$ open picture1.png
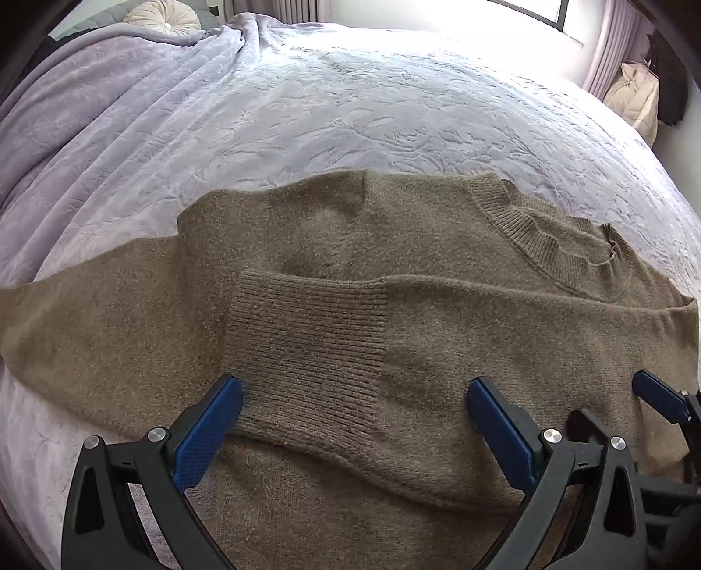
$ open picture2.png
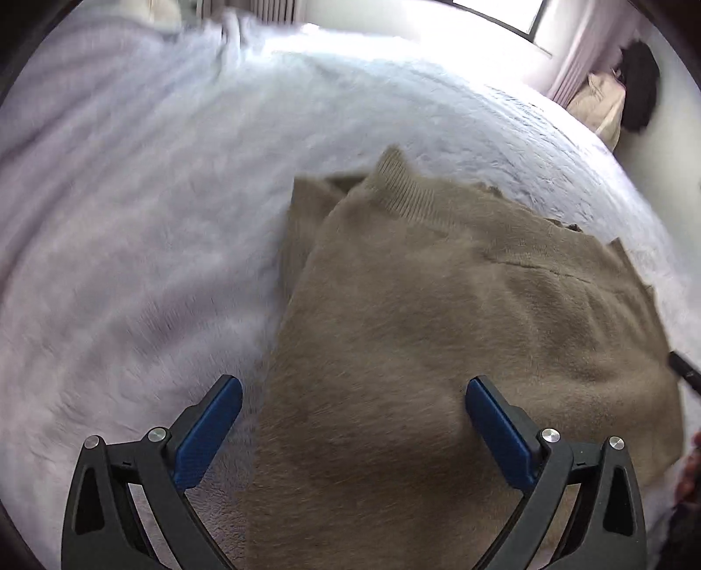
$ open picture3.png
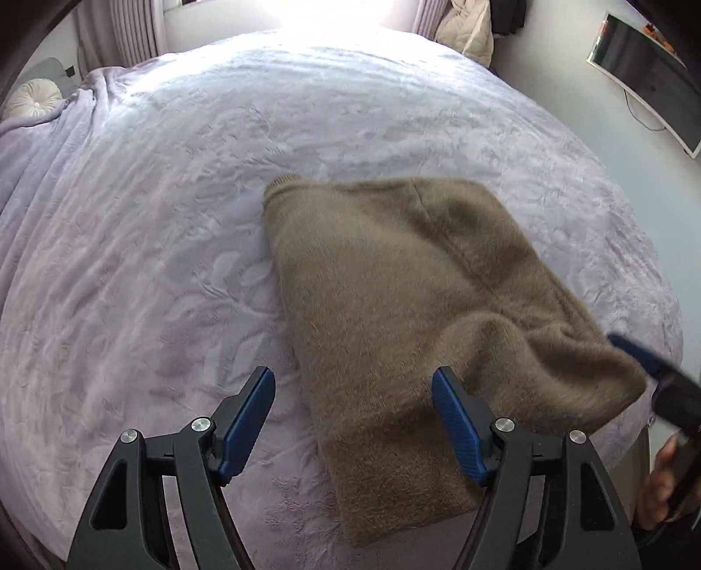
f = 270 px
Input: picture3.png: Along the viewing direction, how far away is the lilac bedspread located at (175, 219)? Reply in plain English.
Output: Along the camera's viewing axis, the lilac bedspread located at (175, 219) is 9.4 in out.
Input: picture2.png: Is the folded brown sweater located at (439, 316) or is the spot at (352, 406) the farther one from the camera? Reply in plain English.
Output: When the folded brown sweater located at (439, 316) and the spot at (352, 406) are compared by camera distance, the farther is the folded brown sweater located at (439, 316).
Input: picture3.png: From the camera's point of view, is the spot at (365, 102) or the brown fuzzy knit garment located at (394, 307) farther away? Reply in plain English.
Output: Between the brown fuzzy knit garment located at (394, 307) and the spot at (365, 102), the more distant from the lens is the spot at (365, 102).
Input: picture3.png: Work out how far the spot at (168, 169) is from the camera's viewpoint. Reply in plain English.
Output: Looking through the camera, the spot at (168, 169) is about 10.8 in away.
